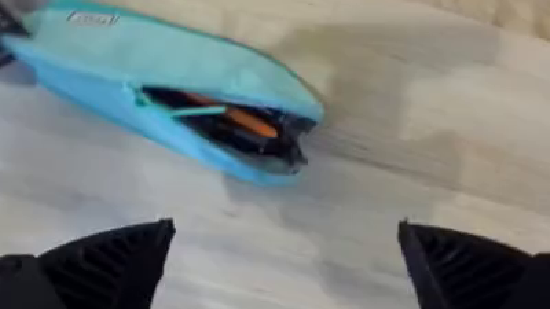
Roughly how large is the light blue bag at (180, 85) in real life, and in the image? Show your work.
True size ≈ 20.9 cm
Edge pixels: (27, 20), (299, 135)
Apparent size = √((299 − 27)² + (135 − 20)²) = 295 px
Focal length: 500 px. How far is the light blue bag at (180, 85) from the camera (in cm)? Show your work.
Distance from the camera = focal length × true size / apparent size = 500 × 20.9 / 295 = 35.4 cm
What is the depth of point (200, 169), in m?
0.435
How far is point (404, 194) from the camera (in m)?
0.436
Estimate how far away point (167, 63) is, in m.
0.338
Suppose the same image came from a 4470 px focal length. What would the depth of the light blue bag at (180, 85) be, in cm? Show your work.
Distance from the camera = focal length × true size / apparent size = 4470 × 20.9 / 295 = 316.7 cm
